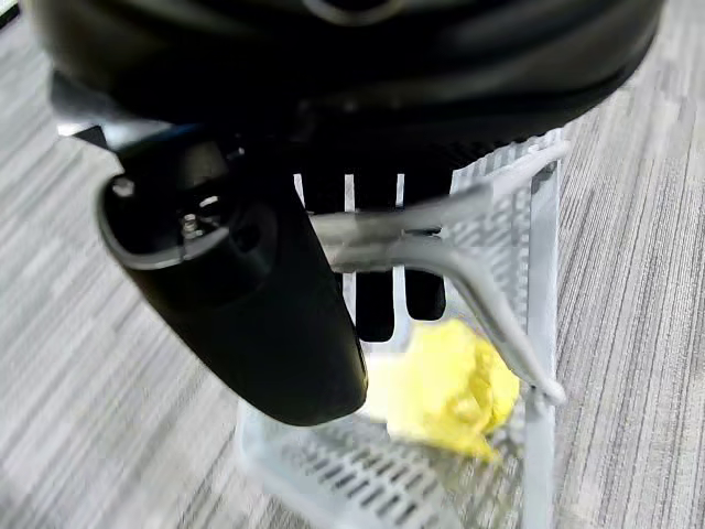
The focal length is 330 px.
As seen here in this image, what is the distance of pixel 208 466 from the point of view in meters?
0.577

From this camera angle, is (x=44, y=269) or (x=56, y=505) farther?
(x=44, y=269)

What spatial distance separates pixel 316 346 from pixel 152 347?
0.760 m

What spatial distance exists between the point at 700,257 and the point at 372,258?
79.7 cm

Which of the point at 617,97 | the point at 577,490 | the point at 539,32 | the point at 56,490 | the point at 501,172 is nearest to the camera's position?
the point at 539,32

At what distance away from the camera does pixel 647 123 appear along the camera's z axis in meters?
0.727

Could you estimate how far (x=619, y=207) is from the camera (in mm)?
658

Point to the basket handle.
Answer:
[442,249]

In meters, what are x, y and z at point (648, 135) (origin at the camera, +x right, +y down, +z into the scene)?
(0.650, -0.307, 0.715)

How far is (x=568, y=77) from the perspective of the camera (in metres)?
0.046

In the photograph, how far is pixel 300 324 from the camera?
0.070 meters

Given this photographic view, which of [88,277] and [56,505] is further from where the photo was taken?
[88,277]

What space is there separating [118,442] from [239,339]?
29.95 inches

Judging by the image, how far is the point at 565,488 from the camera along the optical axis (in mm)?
485

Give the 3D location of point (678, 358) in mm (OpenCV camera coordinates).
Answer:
(535, 137, 533)

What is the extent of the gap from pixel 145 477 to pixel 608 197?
1034mm

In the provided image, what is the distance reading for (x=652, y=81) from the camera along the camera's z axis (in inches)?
30.55

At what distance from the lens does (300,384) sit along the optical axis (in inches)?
3.12
